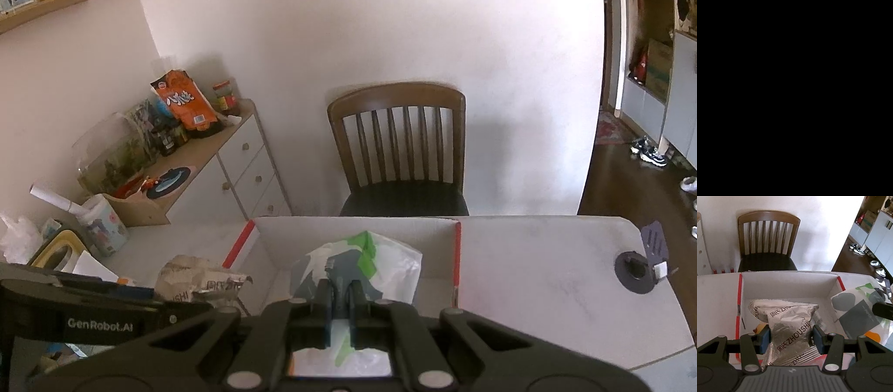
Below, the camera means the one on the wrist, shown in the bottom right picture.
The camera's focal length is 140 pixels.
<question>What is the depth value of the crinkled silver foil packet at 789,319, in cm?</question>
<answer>approx. 13.7 centimetres</answer>
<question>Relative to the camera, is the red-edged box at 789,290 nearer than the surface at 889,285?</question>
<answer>yes</answer>
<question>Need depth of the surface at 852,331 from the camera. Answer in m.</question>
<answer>approx. 0.175 metres</answer>
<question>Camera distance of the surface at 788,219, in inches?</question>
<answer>approx. 34.8 inches</answer>
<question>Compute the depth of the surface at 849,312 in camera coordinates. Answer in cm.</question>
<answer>approx. 18.3 centimetres</answer>
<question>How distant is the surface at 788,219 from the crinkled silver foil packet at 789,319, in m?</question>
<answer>approx. 0.936 metres</answer>
